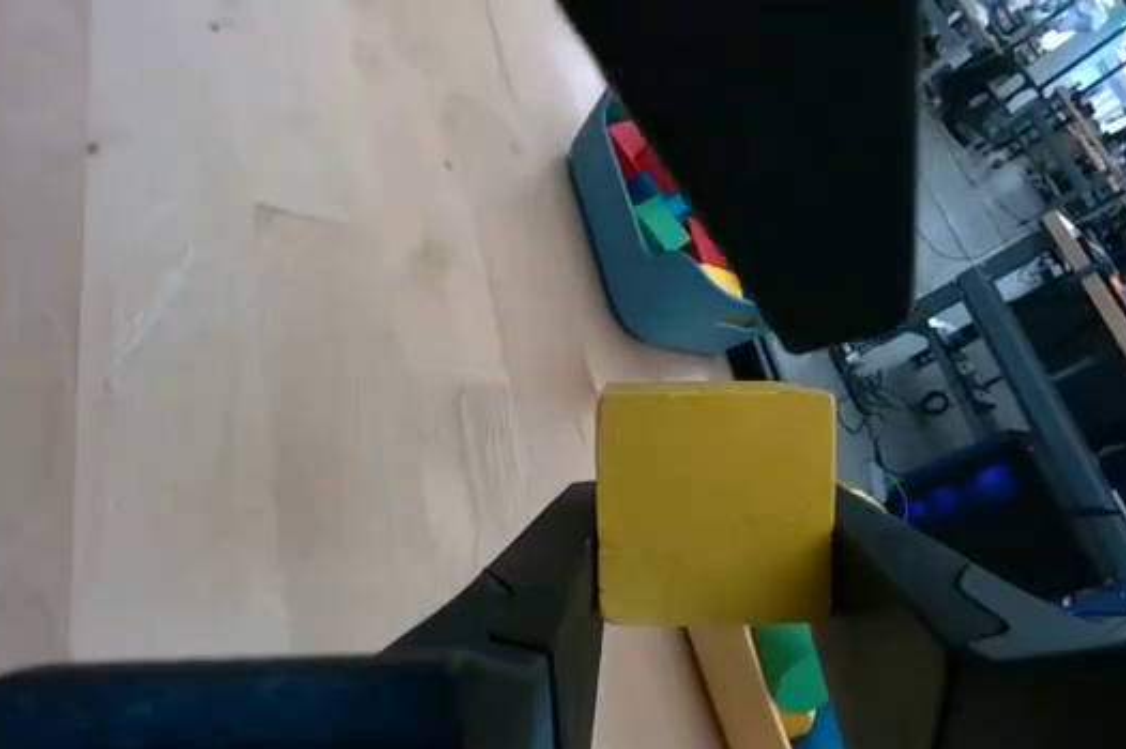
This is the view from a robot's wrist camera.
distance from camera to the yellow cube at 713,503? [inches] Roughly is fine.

About 3 inches.

